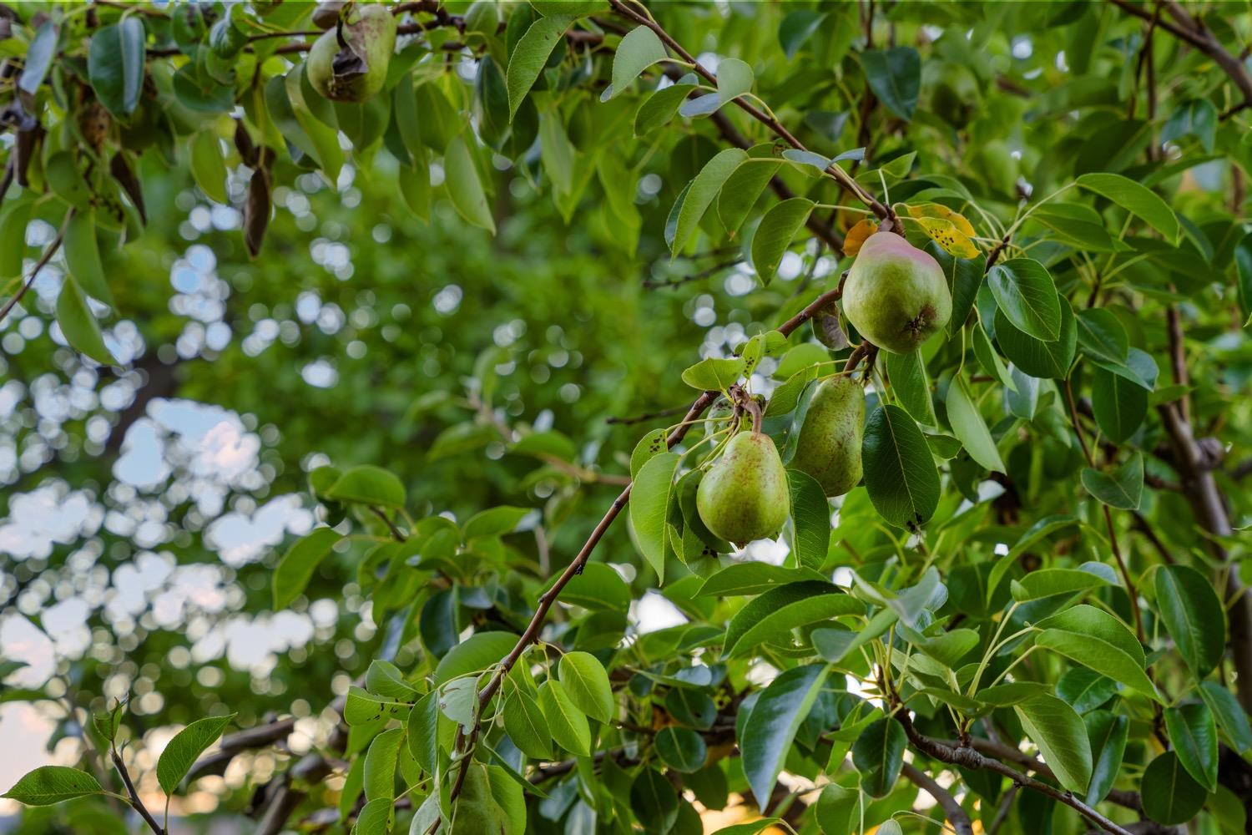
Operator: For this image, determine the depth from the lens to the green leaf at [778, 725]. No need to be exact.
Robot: 77 centimetres
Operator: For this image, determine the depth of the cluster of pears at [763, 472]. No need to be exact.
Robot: 75 centimetres
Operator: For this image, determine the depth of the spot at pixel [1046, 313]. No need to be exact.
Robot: 84 centimetres
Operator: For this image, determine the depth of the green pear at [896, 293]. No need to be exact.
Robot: 76 centimetres
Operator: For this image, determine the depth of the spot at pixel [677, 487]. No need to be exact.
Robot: 84 centimetres
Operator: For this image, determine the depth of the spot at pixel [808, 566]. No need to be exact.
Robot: 85 centimetres
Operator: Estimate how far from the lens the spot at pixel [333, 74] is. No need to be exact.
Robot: 100 centimetres
